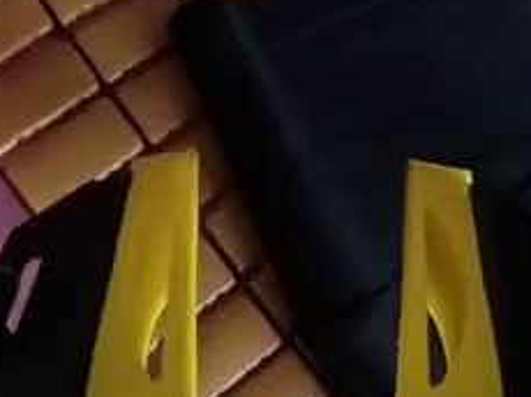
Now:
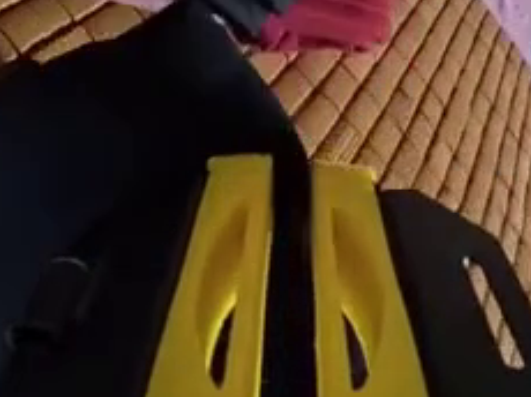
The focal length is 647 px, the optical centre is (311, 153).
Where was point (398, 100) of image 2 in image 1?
out of view
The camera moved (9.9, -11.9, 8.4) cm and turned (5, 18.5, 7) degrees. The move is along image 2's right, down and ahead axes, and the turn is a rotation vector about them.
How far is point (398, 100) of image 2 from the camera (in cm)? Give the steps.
Match in image 1: out of view, so can't triangulate
Depth ≈ 48.8 cm
